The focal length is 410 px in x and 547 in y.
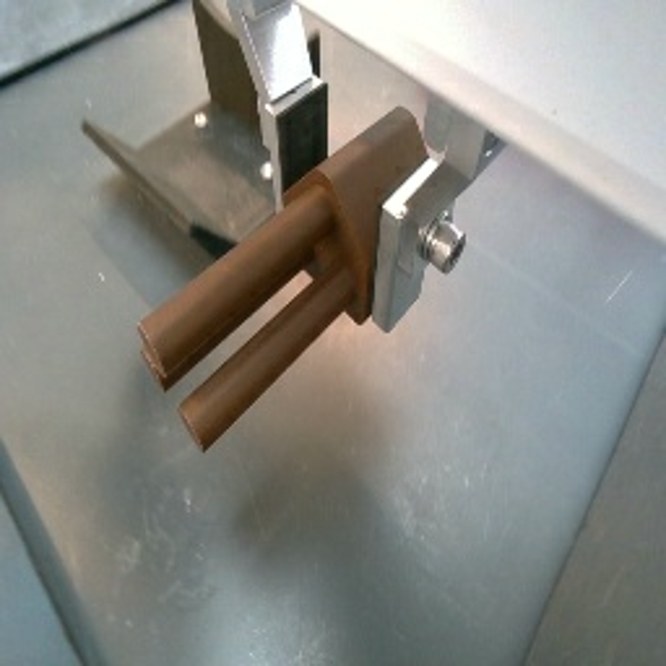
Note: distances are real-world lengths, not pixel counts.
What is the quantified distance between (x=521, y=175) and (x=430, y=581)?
8.69 inches

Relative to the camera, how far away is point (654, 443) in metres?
0.168

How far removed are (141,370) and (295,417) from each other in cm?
8.6

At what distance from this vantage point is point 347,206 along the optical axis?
11.7 centimetres

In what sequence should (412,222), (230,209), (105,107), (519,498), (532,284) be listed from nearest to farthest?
(412,222) < (519,498) < (532,284) < (230,209) < (105,107)

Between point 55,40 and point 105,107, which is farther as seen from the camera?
point 55,40

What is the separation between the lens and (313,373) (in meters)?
0.212

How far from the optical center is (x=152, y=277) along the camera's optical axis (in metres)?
0.248

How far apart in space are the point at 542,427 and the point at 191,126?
283mm

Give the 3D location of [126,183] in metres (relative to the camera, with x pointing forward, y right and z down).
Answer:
(0.293, -0.145, -0.082)

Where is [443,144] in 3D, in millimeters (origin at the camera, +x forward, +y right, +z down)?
(107, 31, -37)

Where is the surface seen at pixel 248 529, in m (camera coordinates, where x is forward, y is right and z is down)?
(0.175, -0.033, 0.064)

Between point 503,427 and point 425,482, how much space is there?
45 millimetres

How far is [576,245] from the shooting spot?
249 millimetres

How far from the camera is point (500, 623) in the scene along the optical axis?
15.5cm

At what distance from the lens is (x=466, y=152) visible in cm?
10.0

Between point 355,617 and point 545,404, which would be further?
point 545,404

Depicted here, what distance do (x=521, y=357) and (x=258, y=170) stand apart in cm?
19.0

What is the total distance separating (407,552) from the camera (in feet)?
0.553

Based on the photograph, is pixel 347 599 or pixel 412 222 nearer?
pixel 412 222

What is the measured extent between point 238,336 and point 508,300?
0.154m

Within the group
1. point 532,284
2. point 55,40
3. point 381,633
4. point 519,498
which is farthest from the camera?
point 55,40

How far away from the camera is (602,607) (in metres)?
0.138
